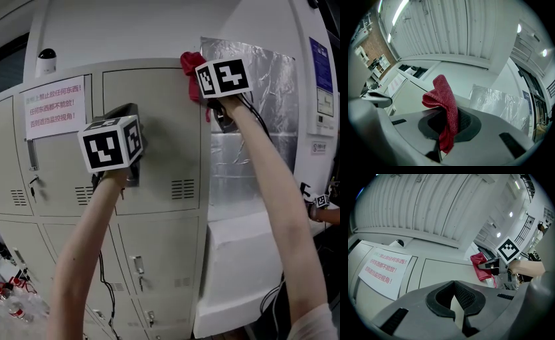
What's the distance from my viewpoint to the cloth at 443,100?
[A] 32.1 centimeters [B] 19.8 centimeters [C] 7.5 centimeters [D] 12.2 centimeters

C

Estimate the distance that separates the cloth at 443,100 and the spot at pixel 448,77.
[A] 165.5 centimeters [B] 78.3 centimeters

B

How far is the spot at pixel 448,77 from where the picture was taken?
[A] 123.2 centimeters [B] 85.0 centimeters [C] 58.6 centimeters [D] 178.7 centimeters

B

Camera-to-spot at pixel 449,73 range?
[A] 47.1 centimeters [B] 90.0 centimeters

B

